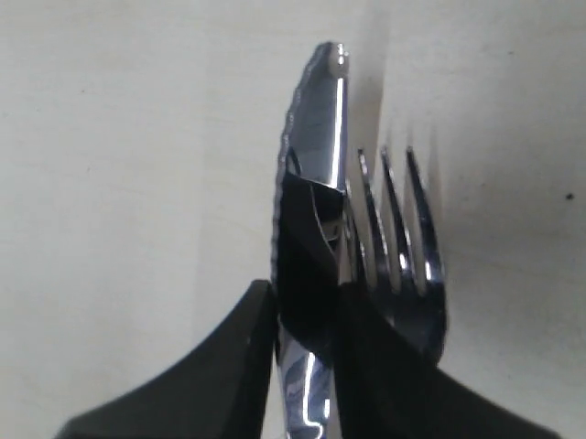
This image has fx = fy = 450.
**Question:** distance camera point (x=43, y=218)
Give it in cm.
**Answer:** 18

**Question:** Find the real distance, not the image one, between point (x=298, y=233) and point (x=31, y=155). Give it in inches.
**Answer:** 5

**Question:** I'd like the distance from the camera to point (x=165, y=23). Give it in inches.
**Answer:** 6

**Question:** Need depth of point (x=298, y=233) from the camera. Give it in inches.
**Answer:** 4

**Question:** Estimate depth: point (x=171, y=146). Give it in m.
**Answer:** 0.15

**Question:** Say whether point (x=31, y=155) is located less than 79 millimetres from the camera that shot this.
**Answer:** no

